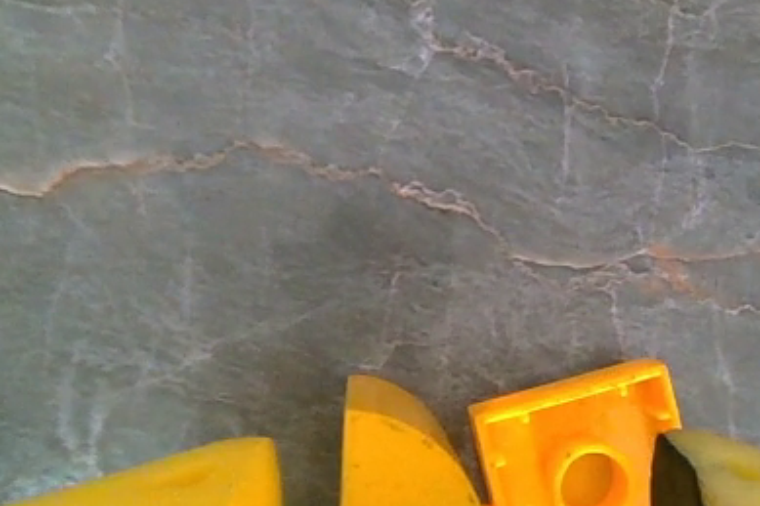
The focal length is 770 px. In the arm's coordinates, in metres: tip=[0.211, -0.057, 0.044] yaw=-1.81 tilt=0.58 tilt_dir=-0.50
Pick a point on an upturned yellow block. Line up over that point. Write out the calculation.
Upturned yellow block: at (589, 499)
Going straight down, the gripper lands at: (454, 462)
Error right in the picture ~ 0.024 m
Error up in the picture ~ -0.012 m
Picture right, in the arm's axes = (cos(yaw), sin(yaw)) = (cos(-1.81), sin(-1.81)) = (-0.237, -0.972)
Picture up, in the arm's axes = (-sin(yaw), cos(yaw)) = (0.972, -0.237)
Move = error right * picture right + error up * picture up = 0.024 * (-0.237, -0.972) + (-0.012) * (0.972, -0.237) = (-0.017, -0.020) m
Target = tip + move = (0.211, -0.057) + (-0.017, -0.020) = (0.194, -0.077) m
Length of the move = sqrt((-0.017)**2 + (-0.020)**2) = 0.026 m
Already lined up (within 0.02 m)? 0.026 >= 0.02, so no
